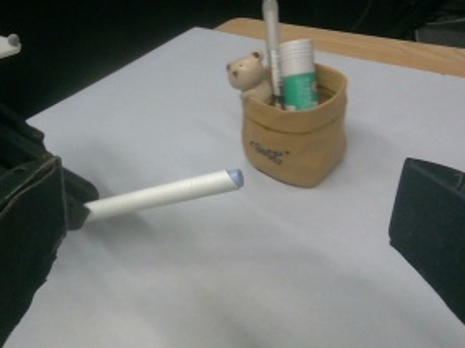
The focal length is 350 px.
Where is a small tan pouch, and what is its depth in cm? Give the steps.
Position in the image: (293, 140)
Endpoints: (242, 124), (343, 126)
Size in pixels = √((343 − 242)² + (126 − 124)²) = 101 px
Real size ≈ 7.5 cm
Depth = focal length × real size ÷ size in pixels = 350 × 7.5 ÷ 101 = 26.0 cm
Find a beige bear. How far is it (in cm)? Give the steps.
Position in the image: (247, 72)
Endpoints: (242, 57), (257, 98)
Size in pixels = √((257 − 242)² + (98 − 57)²) = 44 px
Real size ≈ 3.2 cm
Depth = focal length × real size ÷ size in pixels = 350 × 3.2 ÷ 44 = 25.5 cm
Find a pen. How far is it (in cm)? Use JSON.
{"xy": [269, 5], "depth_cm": 27.9}
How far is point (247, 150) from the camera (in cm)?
30.7
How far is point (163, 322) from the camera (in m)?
0.228
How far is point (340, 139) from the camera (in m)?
0.272
